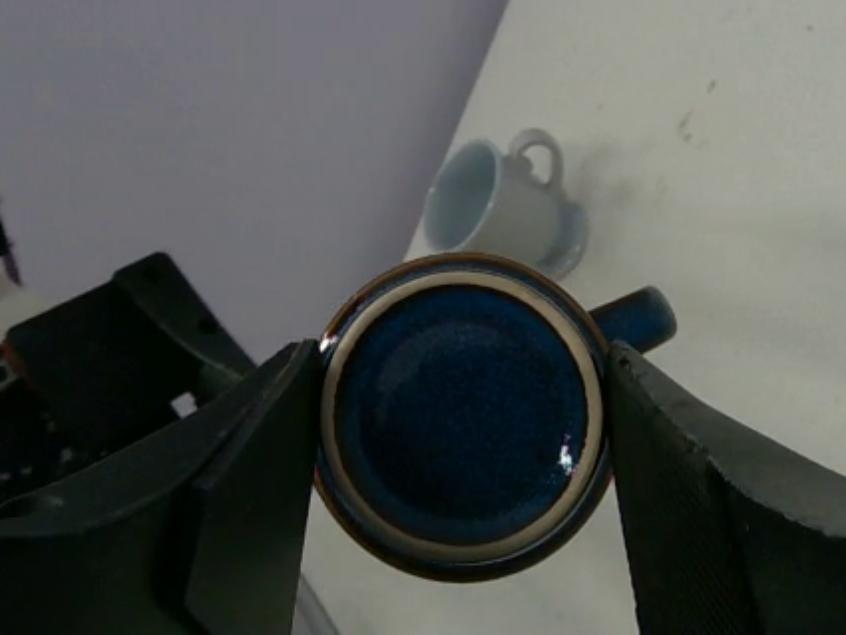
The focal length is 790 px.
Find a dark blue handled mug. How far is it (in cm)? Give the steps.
Pixel: (462, 428)
Opposite edges: (448, 579), (513, 263)
Size in the image = √((513 − 448)² + (579 − 263)²) = 323 px
True size ≈ 5.7 cm
Distance from the camera = focal length × true size ÷ size in the image = 790 × 5.7 ÷ 323 = 13.9 cm
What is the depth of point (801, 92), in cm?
45.5
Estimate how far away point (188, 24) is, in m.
0.675
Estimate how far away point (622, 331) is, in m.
0.173
